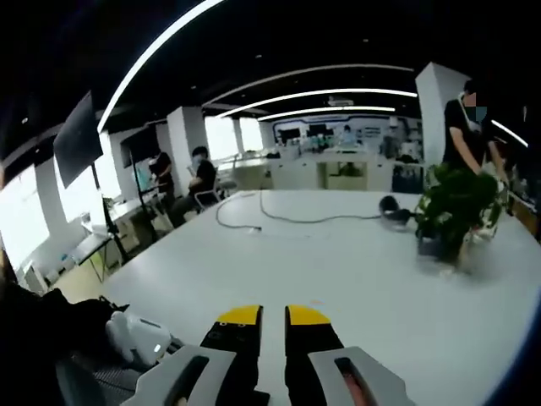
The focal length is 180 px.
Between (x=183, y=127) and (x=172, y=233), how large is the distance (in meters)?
3.314

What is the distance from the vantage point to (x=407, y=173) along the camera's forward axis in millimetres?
2137

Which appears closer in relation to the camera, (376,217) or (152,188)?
(376,217)

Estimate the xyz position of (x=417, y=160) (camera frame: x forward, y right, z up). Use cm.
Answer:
(196.8, 226.9, 91.4)

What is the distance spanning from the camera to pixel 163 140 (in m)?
3.414

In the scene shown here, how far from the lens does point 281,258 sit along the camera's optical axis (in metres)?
0.533

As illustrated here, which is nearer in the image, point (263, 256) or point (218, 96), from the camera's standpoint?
point (263, 256)

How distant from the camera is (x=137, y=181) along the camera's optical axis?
1448 mm

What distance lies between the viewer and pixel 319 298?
0.370 metres

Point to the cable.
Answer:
(285, 219)

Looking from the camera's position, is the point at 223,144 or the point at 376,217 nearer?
the point at 376,217

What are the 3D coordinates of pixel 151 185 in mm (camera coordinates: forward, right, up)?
(1790, -1442, 405)

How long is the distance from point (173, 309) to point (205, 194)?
202.0 cm

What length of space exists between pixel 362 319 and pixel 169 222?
2.352 metres

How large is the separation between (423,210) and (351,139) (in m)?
4.602

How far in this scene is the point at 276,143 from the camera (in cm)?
500.0

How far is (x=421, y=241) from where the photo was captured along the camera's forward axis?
40.0cm

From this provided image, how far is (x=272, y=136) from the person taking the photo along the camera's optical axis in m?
5.075

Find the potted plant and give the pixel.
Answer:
[452, 206]
